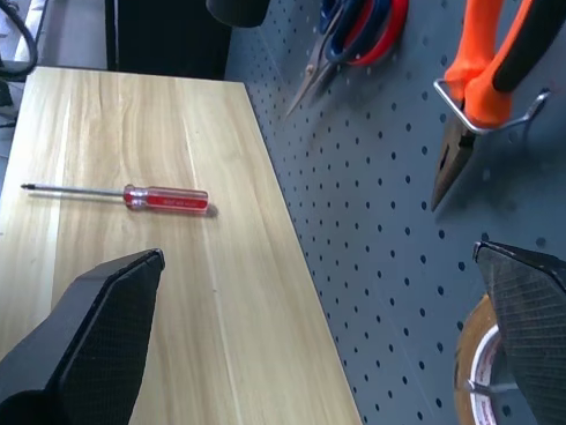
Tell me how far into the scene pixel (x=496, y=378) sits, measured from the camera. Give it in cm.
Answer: Depth: 21.6 cm.
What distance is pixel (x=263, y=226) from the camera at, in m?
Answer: That's 0.484 m.
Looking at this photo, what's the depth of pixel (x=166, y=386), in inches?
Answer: Somewhere near 13.5 in.
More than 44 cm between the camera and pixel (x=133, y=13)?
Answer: Yep.
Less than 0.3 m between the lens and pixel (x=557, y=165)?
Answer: Yep.
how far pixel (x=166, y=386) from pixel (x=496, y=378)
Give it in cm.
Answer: approx 23.4 cm
